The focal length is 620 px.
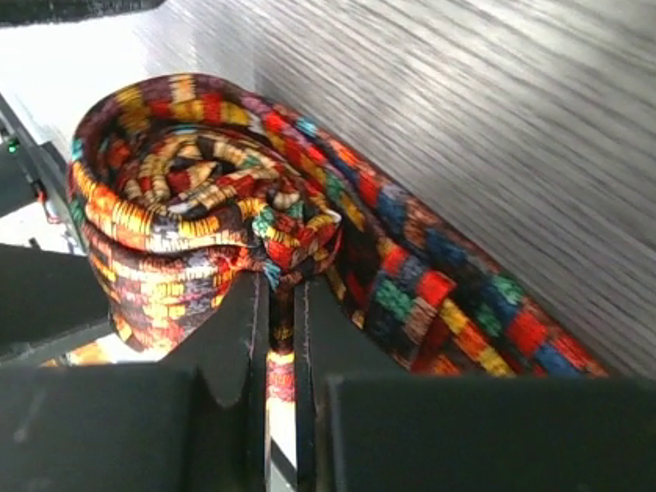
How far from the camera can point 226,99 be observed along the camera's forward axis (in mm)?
145

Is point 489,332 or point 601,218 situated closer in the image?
point 601,218

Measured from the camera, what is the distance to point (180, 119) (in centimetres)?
14.6

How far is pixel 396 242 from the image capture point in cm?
12.6

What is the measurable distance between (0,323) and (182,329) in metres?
0.07

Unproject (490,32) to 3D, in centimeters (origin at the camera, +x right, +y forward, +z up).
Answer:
(2.4, 8.8, 3.1)

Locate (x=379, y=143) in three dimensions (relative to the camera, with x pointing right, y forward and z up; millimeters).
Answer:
(10, 123, 21)

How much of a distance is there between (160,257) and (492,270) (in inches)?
2.58

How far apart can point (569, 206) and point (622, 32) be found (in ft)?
0.09

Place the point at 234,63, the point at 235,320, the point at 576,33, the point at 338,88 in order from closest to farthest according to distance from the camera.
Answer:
the point at 576,33 → the point at 235,320 → the point at 338,88 → the point at 234,63

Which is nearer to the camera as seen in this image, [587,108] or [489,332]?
[587,108]

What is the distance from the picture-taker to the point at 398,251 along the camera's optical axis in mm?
123

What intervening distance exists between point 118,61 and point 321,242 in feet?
0.49

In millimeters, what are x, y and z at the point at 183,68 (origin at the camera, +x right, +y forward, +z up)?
(-44, 183, 55)

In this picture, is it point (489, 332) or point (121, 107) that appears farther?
point (121, 107)

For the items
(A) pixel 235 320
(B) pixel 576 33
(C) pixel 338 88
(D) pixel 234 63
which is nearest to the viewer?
(B) pixel 576 33

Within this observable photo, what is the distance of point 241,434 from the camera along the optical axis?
2.94 inches

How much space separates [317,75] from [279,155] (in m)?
0.02

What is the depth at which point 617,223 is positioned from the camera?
88 millimetres

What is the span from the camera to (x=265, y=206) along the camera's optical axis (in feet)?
0.42

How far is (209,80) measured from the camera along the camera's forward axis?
0.15m

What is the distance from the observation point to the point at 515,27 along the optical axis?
8.4 centimetres

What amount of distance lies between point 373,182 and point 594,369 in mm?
53
